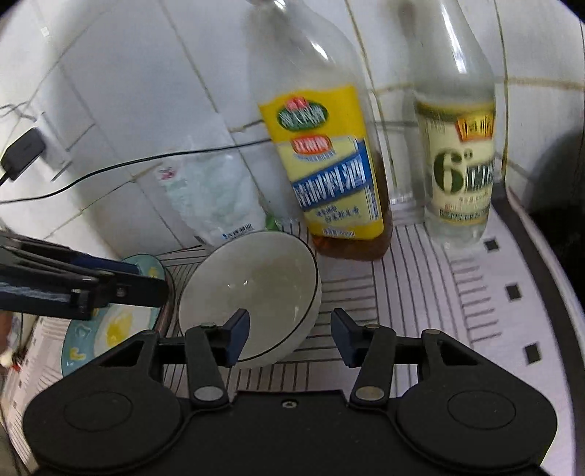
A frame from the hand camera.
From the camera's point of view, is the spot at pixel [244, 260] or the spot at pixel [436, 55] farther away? spot at pixel [244, 260]
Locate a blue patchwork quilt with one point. blue patchwork quilt not found
